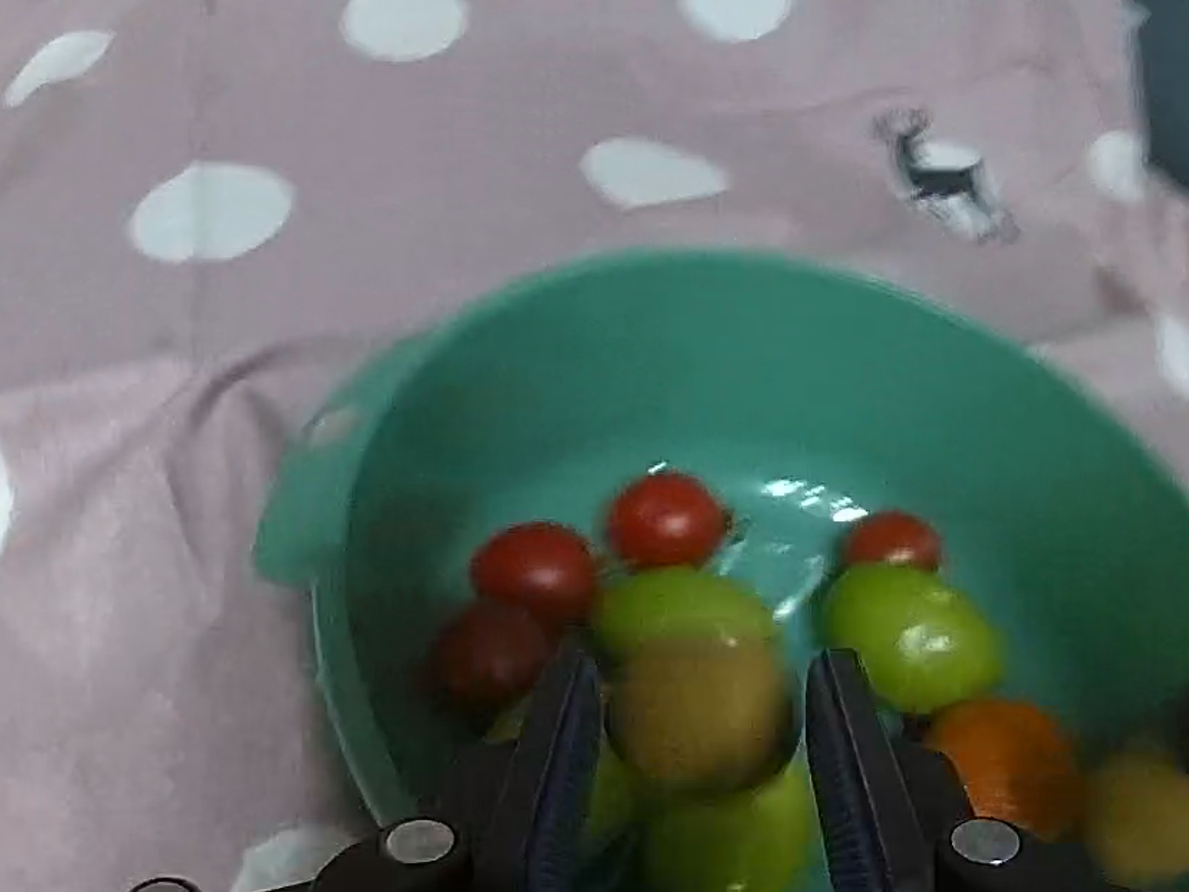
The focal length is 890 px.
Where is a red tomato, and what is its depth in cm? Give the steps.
Pixel: (662, 517)
Endpoints: (627, 562), (704, 485)
Size in pixels = sqrt((704 - 627)^2 + (562 - 485)^2) = 109 px
Physical size ≈ 2.9 cm
Depth = focal length * physical size / size in pixels = 890 * 2.9 / 109 = 23.7 cm
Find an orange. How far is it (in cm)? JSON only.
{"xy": [1014, 757], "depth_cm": 18.2}
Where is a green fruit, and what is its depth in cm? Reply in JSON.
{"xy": [926, 647], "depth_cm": 20.9}
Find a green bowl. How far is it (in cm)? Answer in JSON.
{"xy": [814, 394], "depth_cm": 25.2}
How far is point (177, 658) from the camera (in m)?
0.175
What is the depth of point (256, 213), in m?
0.309
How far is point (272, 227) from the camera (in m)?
0.306
